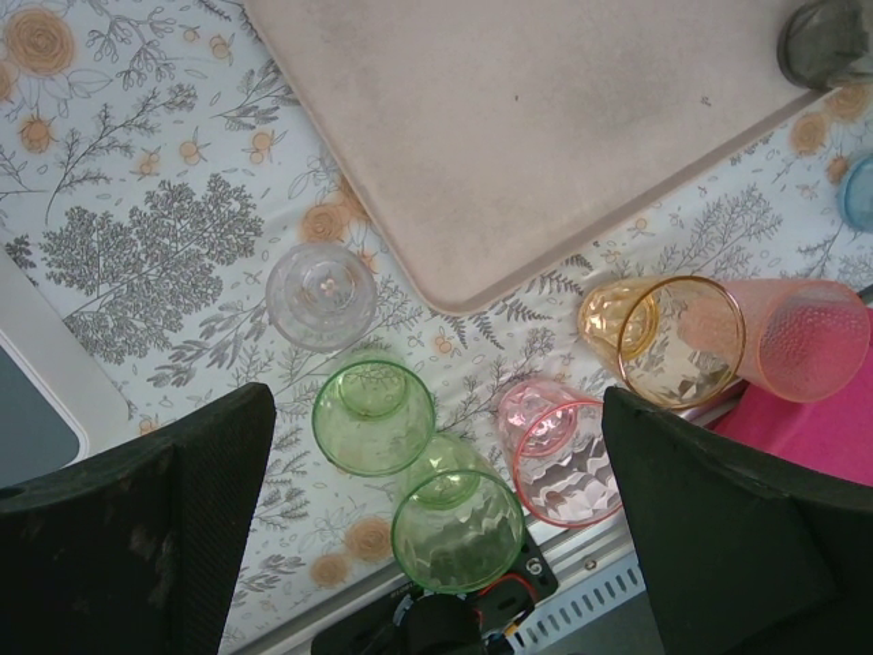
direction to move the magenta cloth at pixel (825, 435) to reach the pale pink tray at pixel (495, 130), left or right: left
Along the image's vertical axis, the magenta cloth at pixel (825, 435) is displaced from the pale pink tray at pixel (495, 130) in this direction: down.
